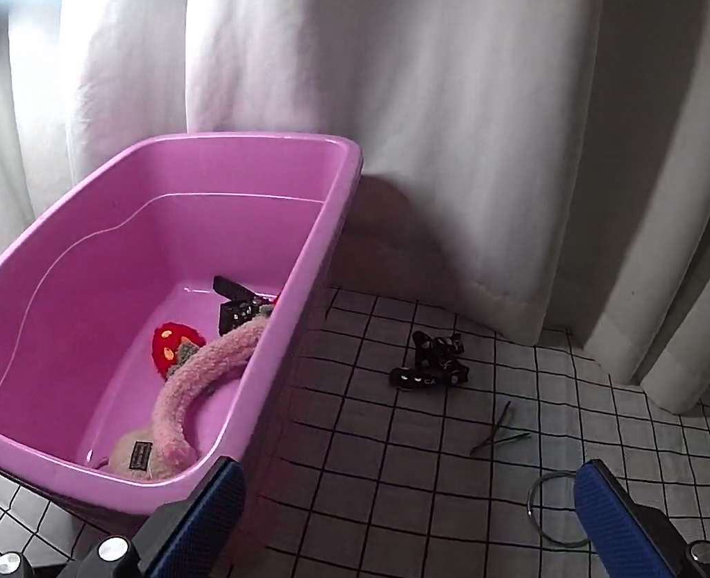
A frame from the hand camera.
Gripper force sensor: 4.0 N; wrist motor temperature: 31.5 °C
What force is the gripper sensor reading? The gripper force sensor reads 4.0 N.
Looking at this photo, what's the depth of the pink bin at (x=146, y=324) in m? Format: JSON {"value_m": 0.442}
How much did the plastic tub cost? I can't tell the tub's price from the photo.
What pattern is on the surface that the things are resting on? It is a white surface with a grid of dark lines.
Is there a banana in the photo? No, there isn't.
